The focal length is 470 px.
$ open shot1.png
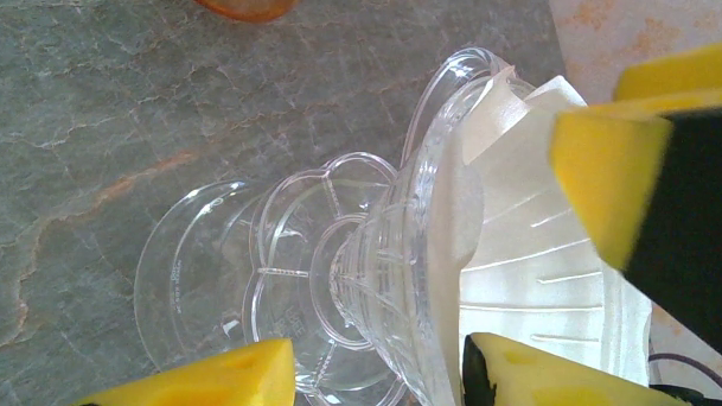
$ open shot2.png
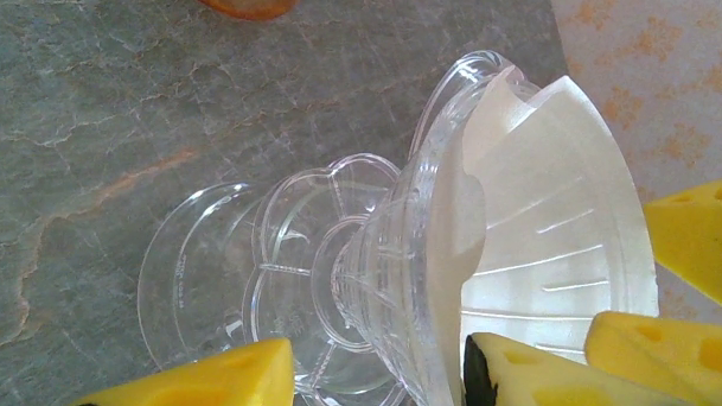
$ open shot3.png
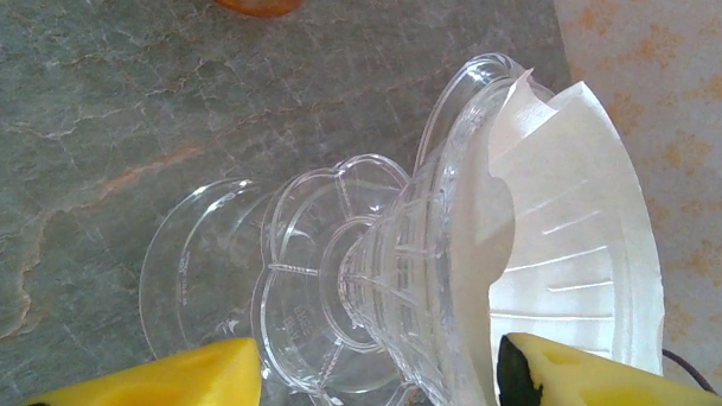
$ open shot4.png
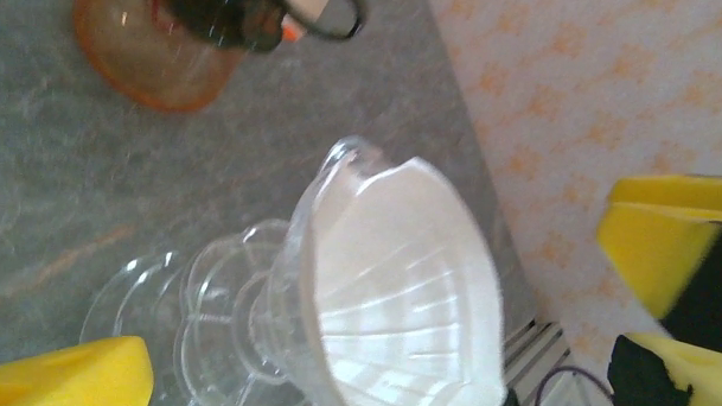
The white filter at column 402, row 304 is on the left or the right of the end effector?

right

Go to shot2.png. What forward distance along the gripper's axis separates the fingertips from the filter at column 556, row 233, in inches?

roughly 3 inches

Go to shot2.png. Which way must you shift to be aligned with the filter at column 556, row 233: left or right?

right

